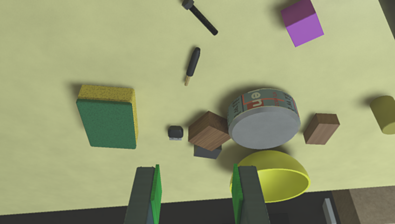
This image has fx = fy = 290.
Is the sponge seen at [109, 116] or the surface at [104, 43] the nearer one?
The surface at [104, 43]

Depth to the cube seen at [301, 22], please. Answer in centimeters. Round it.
Roughly 24 centimetres

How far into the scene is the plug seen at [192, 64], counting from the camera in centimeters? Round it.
Roughly 30 centimetres

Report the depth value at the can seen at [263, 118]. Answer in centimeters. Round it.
Roughly 32 centimetres

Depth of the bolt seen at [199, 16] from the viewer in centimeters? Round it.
Roughly 25 centimetres

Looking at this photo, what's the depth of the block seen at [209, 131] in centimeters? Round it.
Roughly 36 centimetres

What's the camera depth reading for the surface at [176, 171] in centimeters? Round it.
Roughly 50 centimetres

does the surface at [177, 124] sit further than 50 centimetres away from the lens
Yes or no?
No

